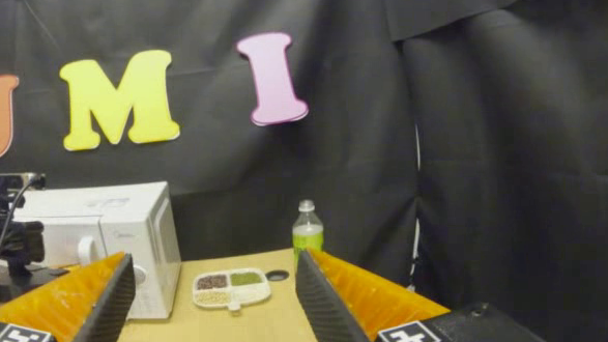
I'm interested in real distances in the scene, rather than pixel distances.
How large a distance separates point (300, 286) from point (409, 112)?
101.8cm

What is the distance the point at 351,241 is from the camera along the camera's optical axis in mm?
1093

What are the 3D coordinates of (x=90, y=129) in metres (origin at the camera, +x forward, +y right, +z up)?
(0.788, -0.590, 0.122)

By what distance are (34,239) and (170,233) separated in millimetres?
421

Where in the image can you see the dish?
(230,287)

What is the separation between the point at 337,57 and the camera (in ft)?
3.276

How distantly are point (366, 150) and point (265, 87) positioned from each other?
0.388 meters

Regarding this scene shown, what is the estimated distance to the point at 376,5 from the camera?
99.6 cm

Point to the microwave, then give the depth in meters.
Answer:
(99, 231), 0.451 meters

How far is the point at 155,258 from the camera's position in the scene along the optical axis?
1.644ft

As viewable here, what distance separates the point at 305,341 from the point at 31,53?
1090 millimetres

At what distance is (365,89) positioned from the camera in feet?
3.372

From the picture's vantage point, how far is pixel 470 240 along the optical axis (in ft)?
2.838

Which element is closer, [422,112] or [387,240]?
[422,112]

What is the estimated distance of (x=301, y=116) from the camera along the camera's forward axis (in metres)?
0.975

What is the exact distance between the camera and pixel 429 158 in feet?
3.328

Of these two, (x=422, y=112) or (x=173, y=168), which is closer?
(x=173, y=168)

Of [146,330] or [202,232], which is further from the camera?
[202,232]

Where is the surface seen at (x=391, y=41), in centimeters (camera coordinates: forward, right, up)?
(102.4, 31.8, 46.4)
